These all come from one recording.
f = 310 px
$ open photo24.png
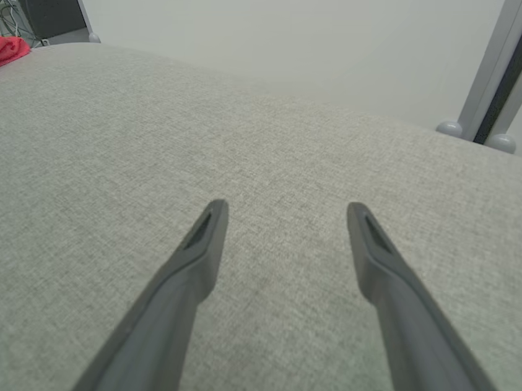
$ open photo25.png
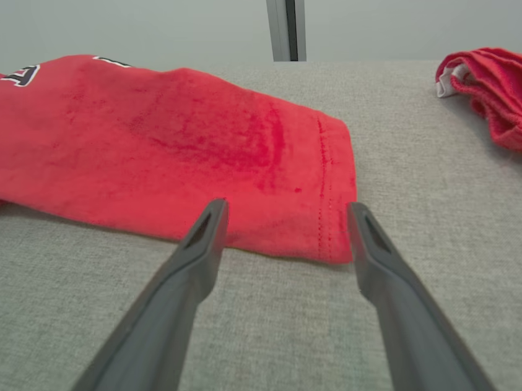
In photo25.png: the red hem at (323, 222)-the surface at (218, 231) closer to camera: the surface at (218, 231)
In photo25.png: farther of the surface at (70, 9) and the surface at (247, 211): the surface at (70, 9)
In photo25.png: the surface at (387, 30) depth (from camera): 539mm
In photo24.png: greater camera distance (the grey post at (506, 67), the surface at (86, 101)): the grey post at (506, 67)
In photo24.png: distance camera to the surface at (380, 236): 87mm
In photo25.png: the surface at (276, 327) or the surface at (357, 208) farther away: the surface at (276, 327)
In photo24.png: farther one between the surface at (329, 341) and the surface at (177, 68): the surface at (177, 68)
